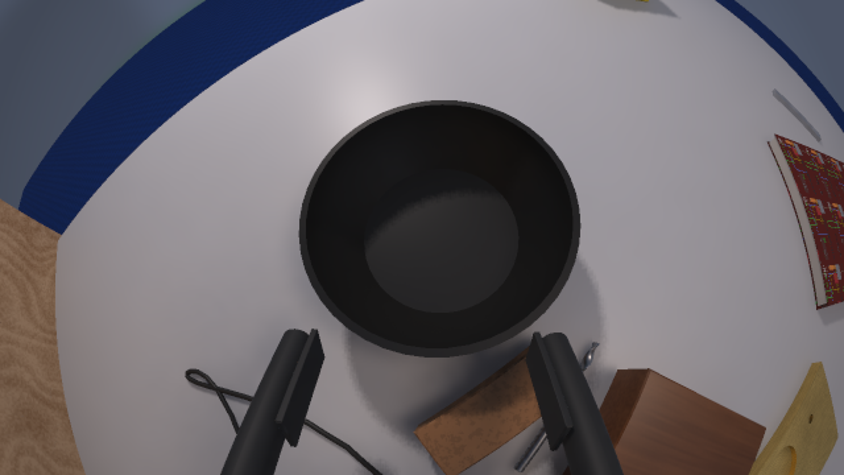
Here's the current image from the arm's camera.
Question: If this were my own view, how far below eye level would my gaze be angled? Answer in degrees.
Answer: 67

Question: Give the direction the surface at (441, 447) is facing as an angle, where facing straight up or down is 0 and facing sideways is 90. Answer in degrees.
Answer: 0

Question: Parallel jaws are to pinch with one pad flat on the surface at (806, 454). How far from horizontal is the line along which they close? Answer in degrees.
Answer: 90

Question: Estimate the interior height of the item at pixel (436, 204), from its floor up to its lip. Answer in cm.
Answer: 3.1

